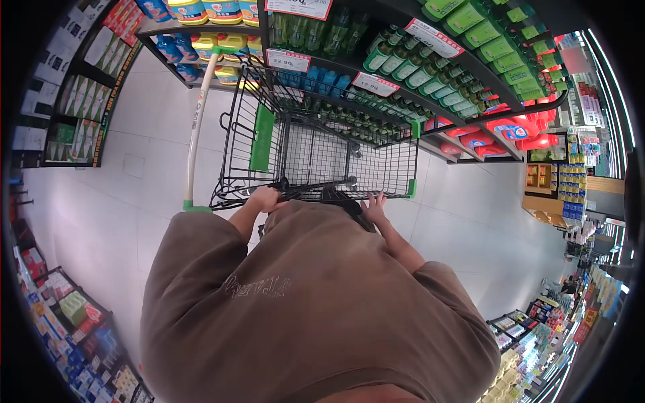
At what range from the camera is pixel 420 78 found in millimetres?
508

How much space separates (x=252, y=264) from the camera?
26.2 cm

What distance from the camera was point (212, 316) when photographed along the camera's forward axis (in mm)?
154

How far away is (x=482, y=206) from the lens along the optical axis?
1.64m

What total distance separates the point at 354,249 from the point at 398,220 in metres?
1.44

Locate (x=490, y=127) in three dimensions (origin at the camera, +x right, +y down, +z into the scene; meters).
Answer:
(0.795, -0.347, 0.713)

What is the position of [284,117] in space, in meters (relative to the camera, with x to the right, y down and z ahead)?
(-0.207, -0.426, 1.003)

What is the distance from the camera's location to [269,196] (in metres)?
0.63

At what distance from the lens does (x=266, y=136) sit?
2.638ft

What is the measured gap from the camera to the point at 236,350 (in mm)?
133

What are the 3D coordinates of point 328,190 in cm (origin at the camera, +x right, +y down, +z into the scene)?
(2.8, -6.7, 154.5)

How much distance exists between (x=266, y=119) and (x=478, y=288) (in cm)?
286.8

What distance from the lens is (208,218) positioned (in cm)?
31.7

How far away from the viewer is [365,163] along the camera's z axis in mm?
1472

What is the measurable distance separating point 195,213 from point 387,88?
642 mm
